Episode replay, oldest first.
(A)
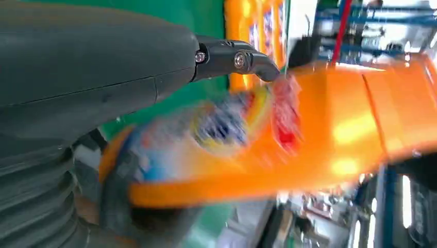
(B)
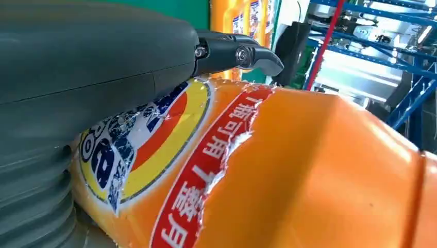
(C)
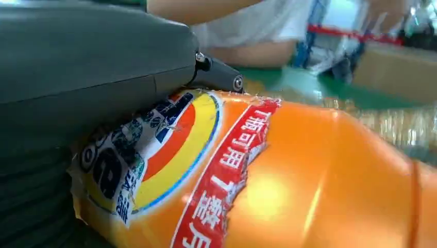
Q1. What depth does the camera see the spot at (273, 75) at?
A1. Roughly 68 centimetres.

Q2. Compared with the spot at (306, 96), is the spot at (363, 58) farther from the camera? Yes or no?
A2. Yes.

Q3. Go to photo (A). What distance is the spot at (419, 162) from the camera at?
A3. Roughly 559 centimetres.

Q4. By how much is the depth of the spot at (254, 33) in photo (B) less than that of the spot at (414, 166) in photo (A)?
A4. 507 centimetres.

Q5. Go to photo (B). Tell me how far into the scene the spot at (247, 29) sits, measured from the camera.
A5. Roughly 56 centimetres.

